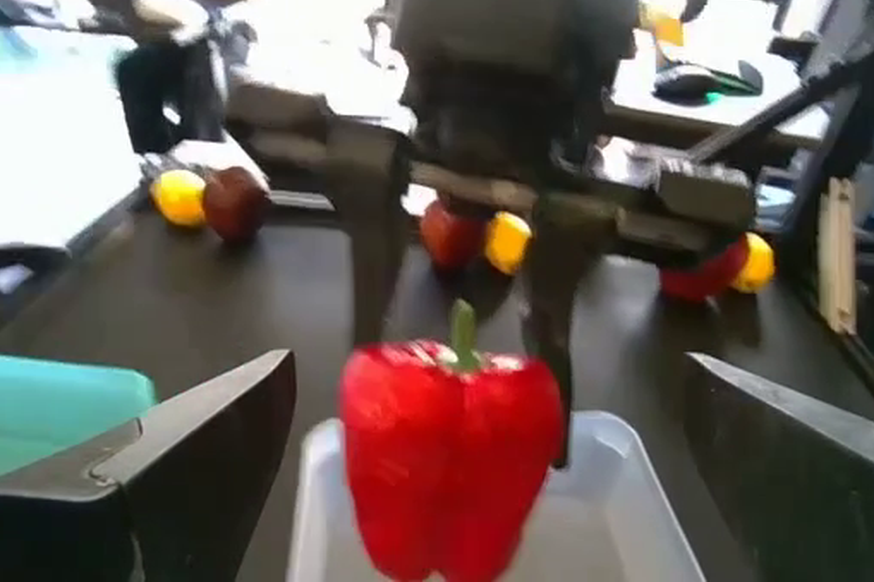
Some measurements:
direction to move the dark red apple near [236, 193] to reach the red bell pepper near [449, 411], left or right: right
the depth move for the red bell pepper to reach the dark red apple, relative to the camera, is farther
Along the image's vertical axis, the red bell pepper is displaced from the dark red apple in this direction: down.
